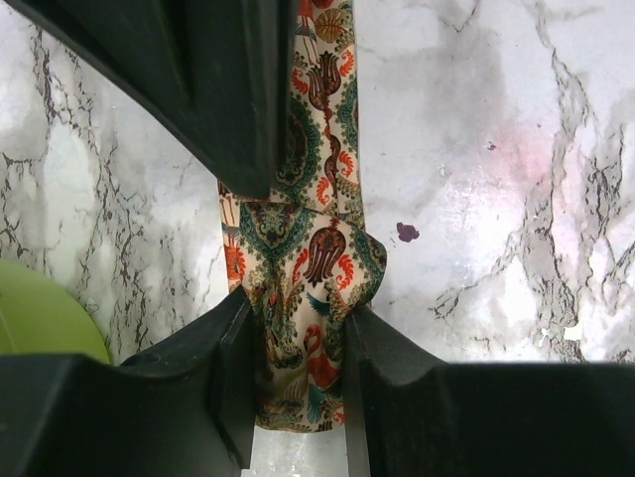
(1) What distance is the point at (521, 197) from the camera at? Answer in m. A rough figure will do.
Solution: 0.16 m
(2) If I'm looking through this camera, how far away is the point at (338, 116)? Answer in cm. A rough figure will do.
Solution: 16 cm
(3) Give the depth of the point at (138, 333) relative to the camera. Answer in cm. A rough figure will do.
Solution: 17 cm
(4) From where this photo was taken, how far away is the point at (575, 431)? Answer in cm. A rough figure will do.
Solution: 3 cm
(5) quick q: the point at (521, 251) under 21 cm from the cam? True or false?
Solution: true
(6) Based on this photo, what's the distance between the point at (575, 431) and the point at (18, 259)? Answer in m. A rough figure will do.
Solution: 0.21 m
